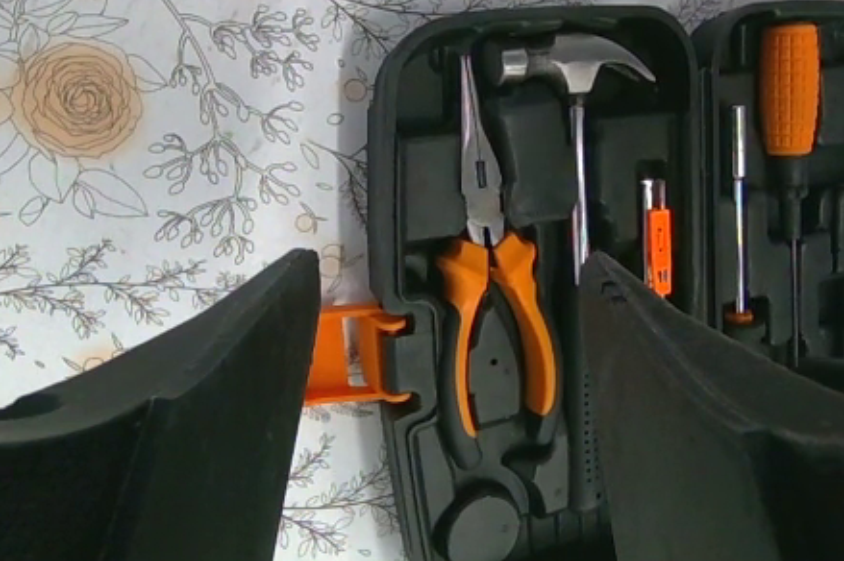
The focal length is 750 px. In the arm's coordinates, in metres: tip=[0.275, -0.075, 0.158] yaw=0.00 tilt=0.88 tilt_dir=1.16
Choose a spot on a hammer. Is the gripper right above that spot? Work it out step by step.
Hammer: pixel (571, 62)
Going straight down, the gripper lands at: (281, 188)
Gap right in the image ≈ 0.111 m
Gap up in the image ≈ 0.049 m
Image right, in the arm's axes = (cos(yaw), sin(yaw)) = (cos(0.00), sin(0.00)) = (1.000, 0.000)
Image up, in the arm's axes = (-sin(yaw), cos(yaw)) = (0.000, 1.000)
Move = gap right × image right + gap up × image up = 0.111 × (1.000, 0.000) + 0.049 × (0.000, 1.000) = (0.111, 0.049) m
Goal = tip + move = (0.275, -0.075) + (0.111, 0.049) = (0.386, -0.026) m
Length of the move = √(0.111² + 0.049²) = 0.121 m
Lined up (within 0.02 m)? 0.121 ≥ 0.02, so no
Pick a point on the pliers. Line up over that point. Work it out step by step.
Pliers: pixel (495, 254)
Going straight down, the gripper lands at: (281, 188)
Gap right in the image ≈ 0.078 m
Gap up in the image ≈ -0.027 m
Image right, in the arm's axes = (cos(yaw), sin(yaw)) = (cos(0.00), sin(0.00)) = (1.000, 0.000)
Image up, in the arm's axes = (-sin(yaw), cos(yaw)) = (0.000, 1.000)
Move = gap right × image right + gap up × image up = 0.078 × (1.000, 0.000) + (-0.027) × (0.000, 1.000) = (0.078, -0.027) m
Goal = tip + move = (0.275, -0.075) + (0.078, -0.027) = (0.353, -0.102) m
Length of the move = √(0.078² + (-0.027)²) = 0.083 m
Lined up to begin with (within 0.02 m)? 0.083 ≥ 0.02, so no
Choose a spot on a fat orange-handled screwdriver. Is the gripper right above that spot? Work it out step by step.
Fat orange-handled screwdriver: pixel (791, 54)
Going straight down, the gripper lands at: (281, 188)
Gap right in the image ≈ 0.230 m
Gap up in the image ≈ 0.056 m
Image right, in the arm's axes = (cos(yaw), sin(yaw)) = (cos(0.00), sin(0.00)) = (1.000, 0.000)
Image up, in the arm's axes = (-sin(yaw), cos(yaw)) = (0.000, 1.000)
Move = gap right × image right + gap up × image up = 0.230 × (1.000, 0.000) + 0.056 × (0.000, 1.000) = (0.230, 0.056) m
Goal = tip + move = (0.275, -0.075) + (0.230, 0.056) = (0.505, -0.019) m
Length of the move = √(0.230² + 0.056²) = 0.237 m
Lined up (within 0.02 m)? 0.237 ≥ 0.02, so no
